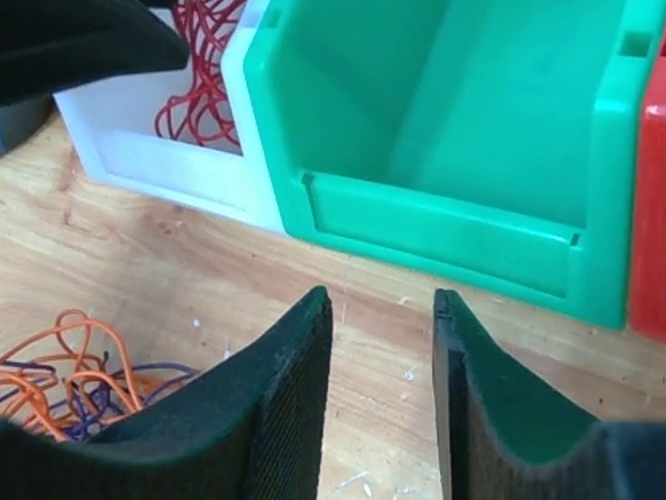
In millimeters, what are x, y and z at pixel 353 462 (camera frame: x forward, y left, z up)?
(242, -8, -73)

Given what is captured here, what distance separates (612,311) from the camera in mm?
175

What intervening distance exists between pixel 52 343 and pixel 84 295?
2.7 cm

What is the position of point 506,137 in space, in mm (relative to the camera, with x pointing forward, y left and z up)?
(244, -64, 41)

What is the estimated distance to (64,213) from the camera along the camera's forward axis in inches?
14.73

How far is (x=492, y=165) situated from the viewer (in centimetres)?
24.4

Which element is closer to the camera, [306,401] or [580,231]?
[306,401]

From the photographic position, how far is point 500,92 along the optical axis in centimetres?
25.2

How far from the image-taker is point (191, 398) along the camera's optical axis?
3.63 inches

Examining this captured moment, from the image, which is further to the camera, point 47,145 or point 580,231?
point 47,145

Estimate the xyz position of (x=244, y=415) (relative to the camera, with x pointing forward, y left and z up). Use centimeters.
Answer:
(8.3, 1.0, -1.9)

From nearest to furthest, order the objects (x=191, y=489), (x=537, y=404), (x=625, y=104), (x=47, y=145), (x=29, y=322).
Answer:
(x=191, y=489), (x=537, y=404), (x=625, y=104), (x=29, y=322), (x=47, y=145)

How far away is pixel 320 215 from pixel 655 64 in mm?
120

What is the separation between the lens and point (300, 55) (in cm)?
21.7

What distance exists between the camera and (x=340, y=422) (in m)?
0.249

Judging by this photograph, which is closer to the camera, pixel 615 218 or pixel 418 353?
pixel 615 218

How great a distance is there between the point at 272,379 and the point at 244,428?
0.70 inches

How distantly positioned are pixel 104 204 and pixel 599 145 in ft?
0.888

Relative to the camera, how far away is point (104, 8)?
22.8 cm

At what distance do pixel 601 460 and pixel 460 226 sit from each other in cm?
16.5

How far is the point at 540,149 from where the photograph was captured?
236mm

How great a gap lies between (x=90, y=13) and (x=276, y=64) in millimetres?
67

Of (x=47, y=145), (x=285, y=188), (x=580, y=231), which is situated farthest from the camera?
(x=47, y=145)
